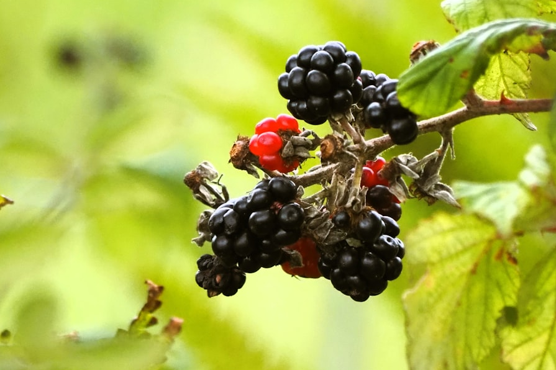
### So how far away from us is the branch in this picture, in centimeters?
The depth at the branch is 21.9 centimetres.

### Of the red berry cluster at (274, 143) and the green leaf at (471, 62), which has the smaller depth?
Between the red berry cluster at (274, 143) and the green leaf at (471, 62), the one more in the foreground is the green leaf.

### What's the range from the camera to the dried sepal at (206, 185), in centimeters?
The dried sepal at (206, 185) appears at a camera distance of 24.6 centimetres.

### distance from camera to the red unripe berry at (306, 259), in centimeters?
The distance between the camera and the red unripe berry at (306, 259) comes out to 24.4 centimetres.

